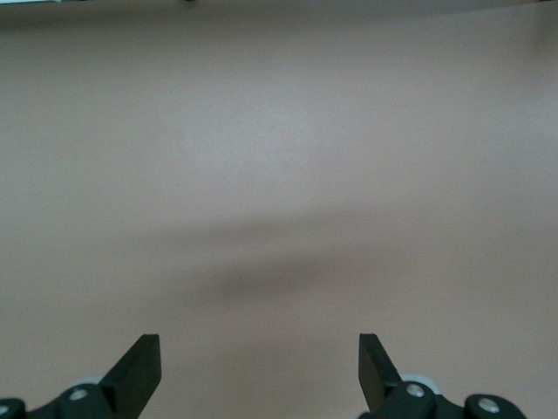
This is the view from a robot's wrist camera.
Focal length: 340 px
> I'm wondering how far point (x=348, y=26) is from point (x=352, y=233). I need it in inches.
approx 12.3 in
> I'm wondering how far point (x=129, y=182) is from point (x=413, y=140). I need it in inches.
approx 17.3 in
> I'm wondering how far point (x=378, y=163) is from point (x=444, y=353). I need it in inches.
approx 13.4 in
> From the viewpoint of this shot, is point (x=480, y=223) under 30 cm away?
no
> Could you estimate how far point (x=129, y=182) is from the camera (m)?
It's about 0.511 m away.
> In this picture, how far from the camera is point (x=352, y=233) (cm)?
53.7 cm from the camera.
